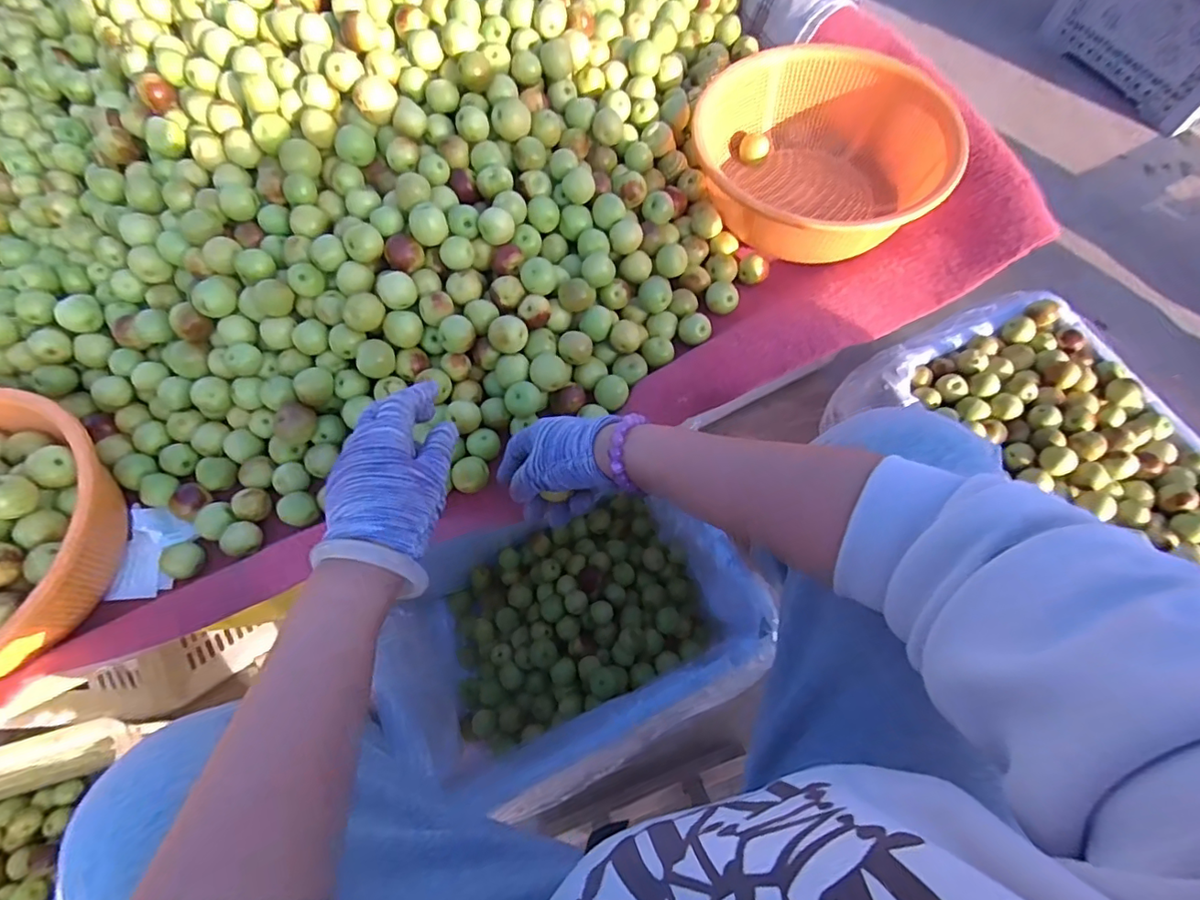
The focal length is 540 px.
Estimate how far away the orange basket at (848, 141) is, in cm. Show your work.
Endpoints: (691, 143), (970, 143)
True size ≈ 29.5 cm
Apparent size = 970 - 691 = 279 px
Distance = focal length · true size / apparent size = 540 · 29.5 / 279 = 57.1 cm
